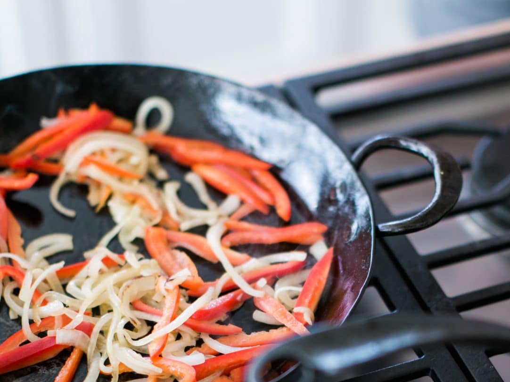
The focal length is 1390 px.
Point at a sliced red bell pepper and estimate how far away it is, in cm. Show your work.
Location: (200, 151)
Edge pixels: (140, 138), (269, 166)
Apparent size = sqrt((269 - 140)^2 + (166 - 138)^2) = 132 px
True size ≈ 8.6 cm
Distance = focal length * true size / apparent size = 1390 * 8.6 / 132 = 90.6 cm
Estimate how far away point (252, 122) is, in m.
0.909
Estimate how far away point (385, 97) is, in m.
0.957
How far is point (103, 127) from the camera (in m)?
0.908
